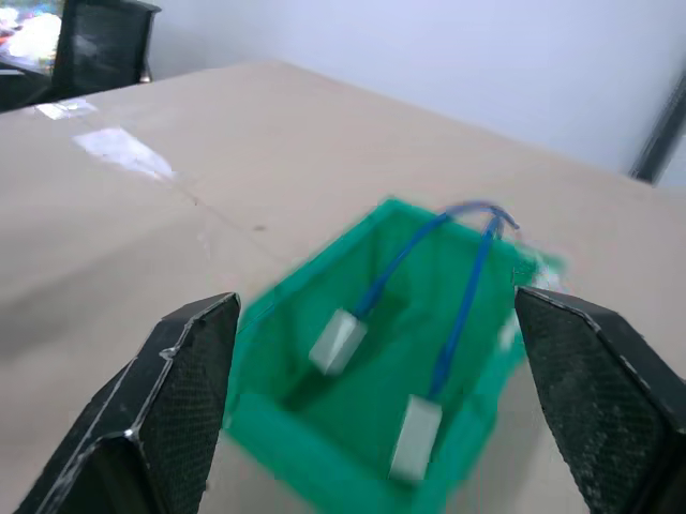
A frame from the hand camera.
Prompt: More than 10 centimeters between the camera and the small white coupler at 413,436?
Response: yes

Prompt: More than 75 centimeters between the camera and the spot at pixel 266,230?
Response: no

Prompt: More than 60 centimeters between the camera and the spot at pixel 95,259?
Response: no

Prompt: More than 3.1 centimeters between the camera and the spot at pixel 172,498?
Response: yes

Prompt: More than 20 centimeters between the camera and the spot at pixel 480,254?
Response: yes

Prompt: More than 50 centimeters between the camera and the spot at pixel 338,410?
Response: no

